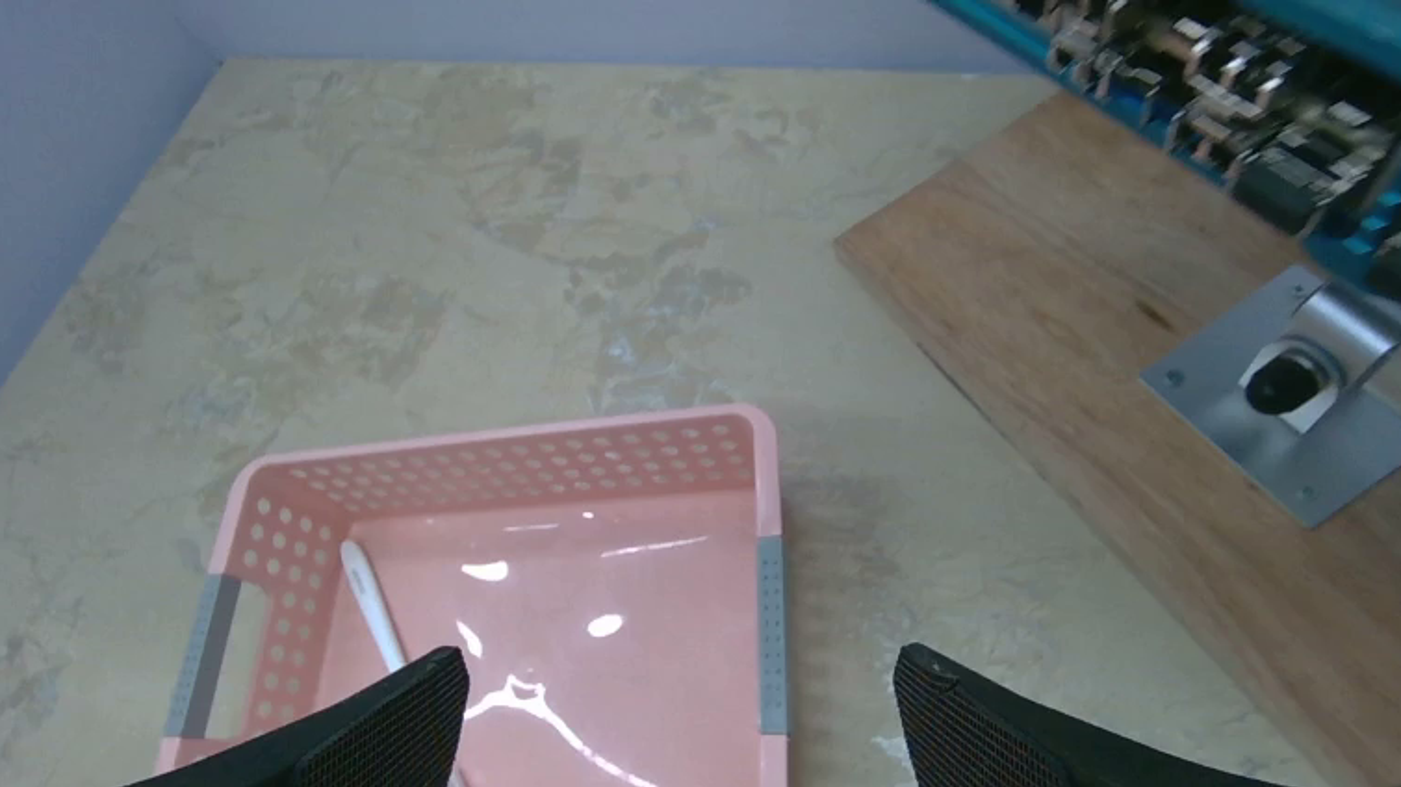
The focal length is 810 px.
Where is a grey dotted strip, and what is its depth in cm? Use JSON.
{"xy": [218, 602], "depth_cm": 40.4}
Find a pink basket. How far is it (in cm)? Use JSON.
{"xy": [572, 542], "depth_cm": 45.4}
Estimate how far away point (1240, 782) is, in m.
0.08
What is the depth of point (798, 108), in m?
0.55
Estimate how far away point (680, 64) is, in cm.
59.5
